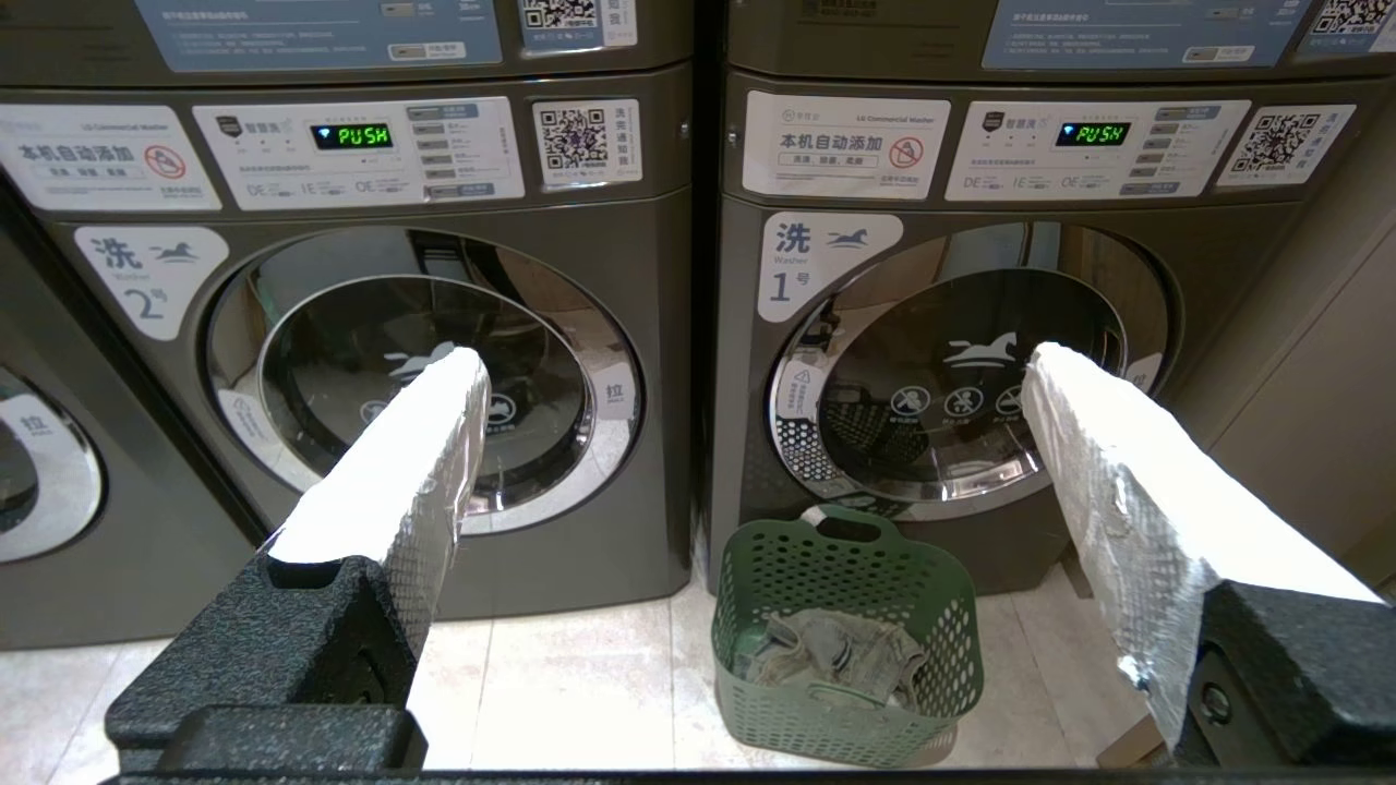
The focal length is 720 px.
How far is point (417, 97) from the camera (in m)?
0.639
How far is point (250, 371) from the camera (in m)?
0.857
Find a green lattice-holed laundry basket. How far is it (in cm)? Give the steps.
Position in the image: (845, 568)
Edges: (714, 616), (980, 655)
Size in pixels = √((980 − 714)² + (655 − 616)²) = 269 px
Real size ≈ 39.7 cm
Distance from the camera = focal length × real size / size in pixels = 720 × 39.7 / 269 = 106.3 cm
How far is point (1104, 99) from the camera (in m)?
0.661
